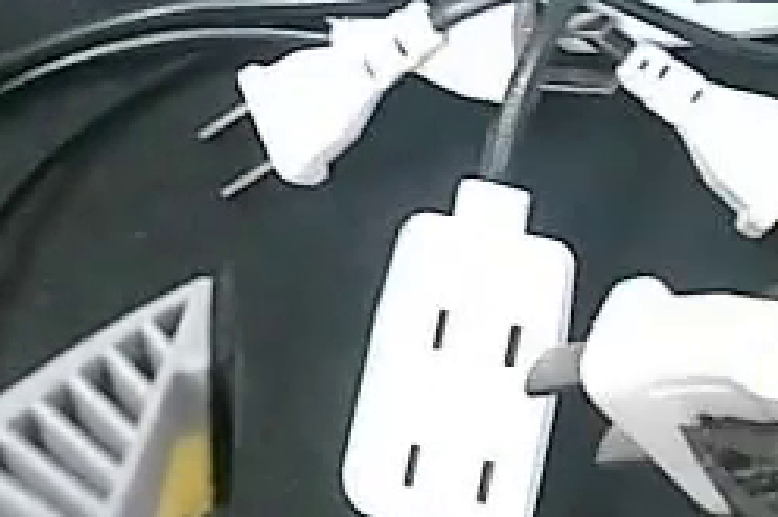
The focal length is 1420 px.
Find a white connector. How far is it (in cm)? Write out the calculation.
Position in the image: (312, 104)
Opposite edges: (299, 51), (347, 146)
Apparent size = sqrt((347 - 299)^2 + (146 - 51)^2) = 106 px
Actual size ≈ 2.0 cm
Distance from the camera = focal length * actual size / apparent size = 1420 * 2.0 / 106 = 26.8 cm
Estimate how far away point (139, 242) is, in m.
0.27
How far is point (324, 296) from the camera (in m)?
0.26
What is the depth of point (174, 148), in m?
0.28
